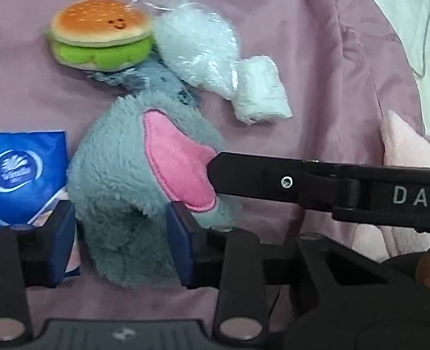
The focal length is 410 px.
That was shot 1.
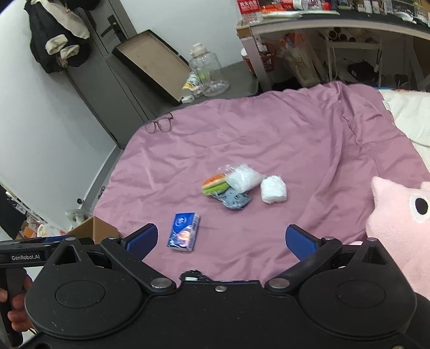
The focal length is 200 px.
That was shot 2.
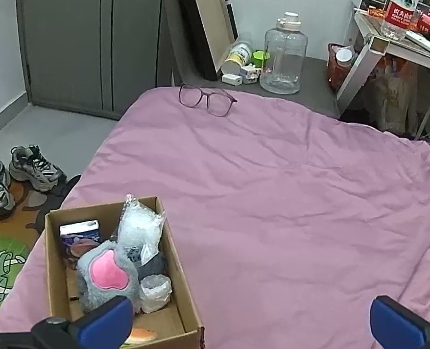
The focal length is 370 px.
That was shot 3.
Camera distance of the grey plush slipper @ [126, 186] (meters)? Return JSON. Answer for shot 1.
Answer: {"answer_m": 0.165}
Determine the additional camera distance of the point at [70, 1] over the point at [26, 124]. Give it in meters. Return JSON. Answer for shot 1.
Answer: {"answer_m": 0.035}
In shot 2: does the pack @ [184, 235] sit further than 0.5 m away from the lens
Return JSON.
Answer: {"answer": false}
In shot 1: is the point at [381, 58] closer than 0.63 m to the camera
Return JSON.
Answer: {"answer": true}
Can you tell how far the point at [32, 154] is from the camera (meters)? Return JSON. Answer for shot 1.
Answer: {"answer_m": 0.174}
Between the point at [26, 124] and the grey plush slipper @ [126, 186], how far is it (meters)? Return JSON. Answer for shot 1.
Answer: {"answer_m": 0.076}
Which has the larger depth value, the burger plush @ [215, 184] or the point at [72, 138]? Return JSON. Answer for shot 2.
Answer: {"answer": "point at [72, 138]"}
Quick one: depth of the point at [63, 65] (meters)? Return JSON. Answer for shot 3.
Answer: {"answer_m": 1.536}
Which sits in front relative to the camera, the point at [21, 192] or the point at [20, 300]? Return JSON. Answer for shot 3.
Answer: {"answer": "point at [20, 300]"}
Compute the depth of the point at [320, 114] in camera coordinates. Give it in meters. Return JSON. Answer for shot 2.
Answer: {"answer_m": 0.445}
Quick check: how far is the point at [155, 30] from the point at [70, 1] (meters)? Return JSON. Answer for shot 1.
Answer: {"answer_m": 0.064}
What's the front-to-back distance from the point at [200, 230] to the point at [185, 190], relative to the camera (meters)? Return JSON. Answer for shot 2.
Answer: {"answer_m": 0.088}
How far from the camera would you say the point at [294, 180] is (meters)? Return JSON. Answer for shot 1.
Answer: {"answer_m": 0.148}
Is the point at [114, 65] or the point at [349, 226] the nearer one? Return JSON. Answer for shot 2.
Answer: {"answer": "point at [349, 226]"}
